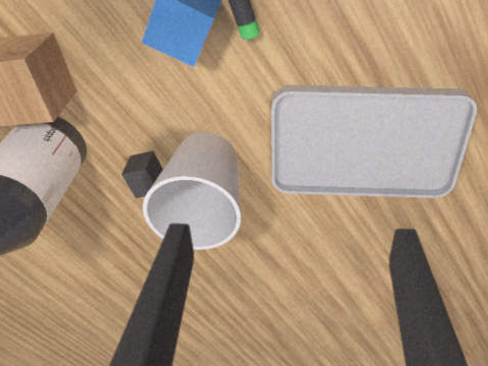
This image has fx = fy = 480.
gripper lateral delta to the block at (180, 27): left: 8 cm
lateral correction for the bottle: left
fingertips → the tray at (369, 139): 29 cm
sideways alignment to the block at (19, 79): left: 19 cm
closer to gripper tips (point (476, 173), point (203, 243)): point (203, 243)
